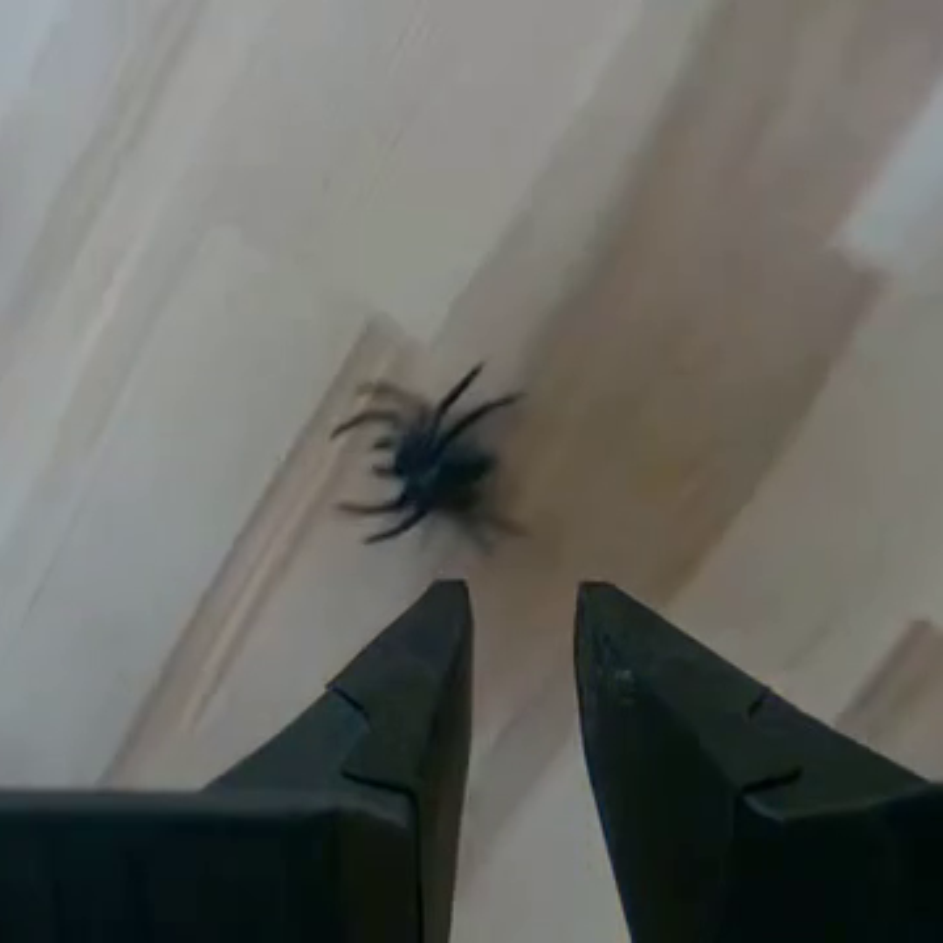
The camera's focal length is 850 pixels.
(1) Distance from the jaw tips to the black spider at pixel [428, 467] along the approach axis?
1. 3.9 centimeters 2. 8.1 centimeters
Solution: 1
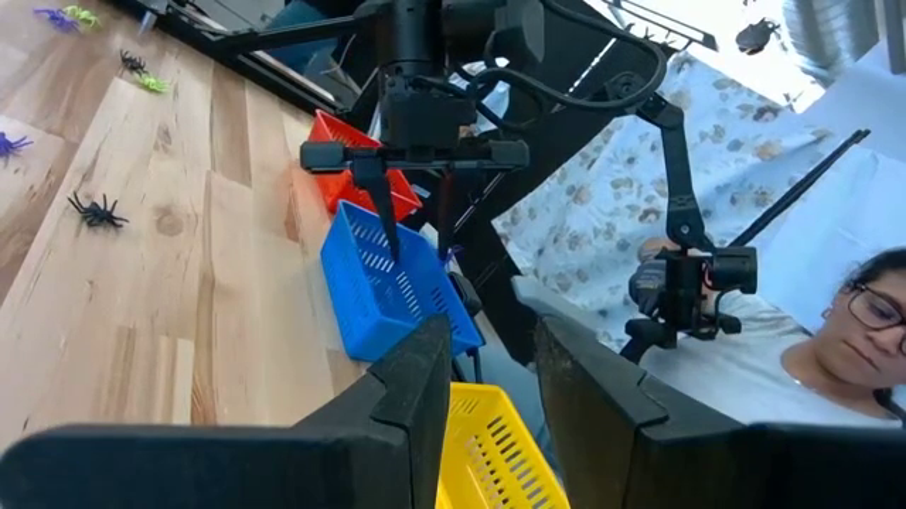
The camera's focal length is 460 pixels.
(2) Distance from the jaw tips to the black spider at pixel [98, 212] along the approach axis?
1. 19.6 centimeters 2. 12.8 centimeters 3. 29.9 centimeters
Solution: 1
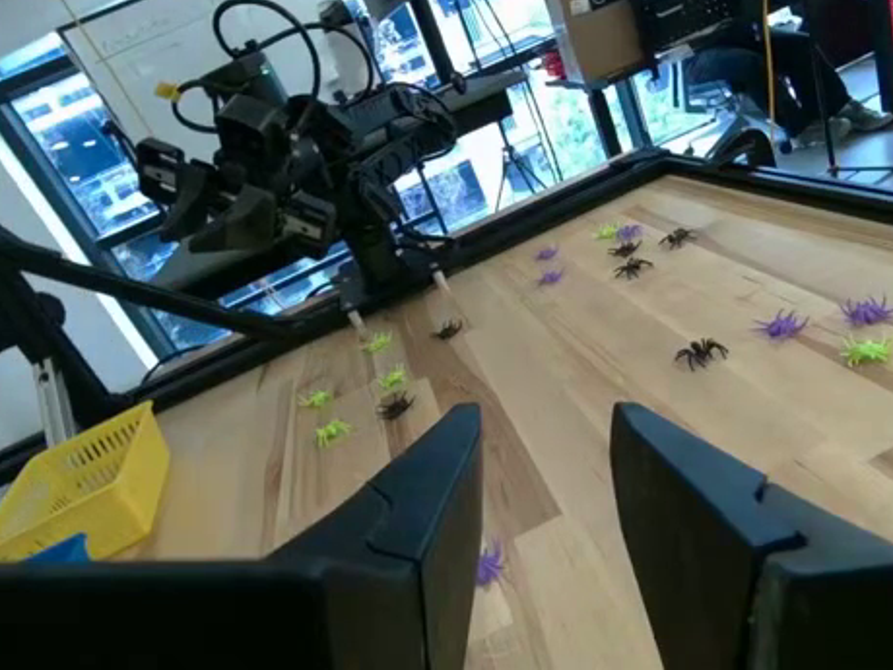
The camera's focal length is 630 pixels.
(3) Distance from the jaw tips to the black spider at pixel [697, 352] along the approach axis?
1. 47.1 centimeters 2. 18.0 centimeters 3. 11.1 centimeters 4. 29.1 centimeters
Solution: 4
